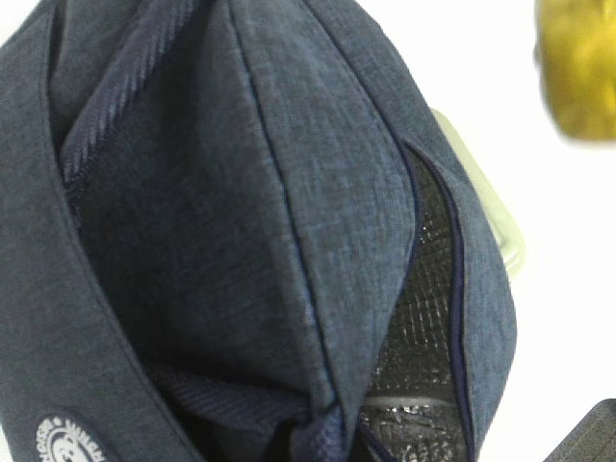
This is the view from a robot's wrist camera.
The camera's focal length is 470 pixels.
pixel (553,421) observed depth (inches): 14.4
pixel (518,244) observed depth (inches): 14.9
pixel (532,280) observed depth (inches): 15.0
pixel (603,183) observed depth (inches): 16.8
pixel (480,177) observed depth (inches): 14.9
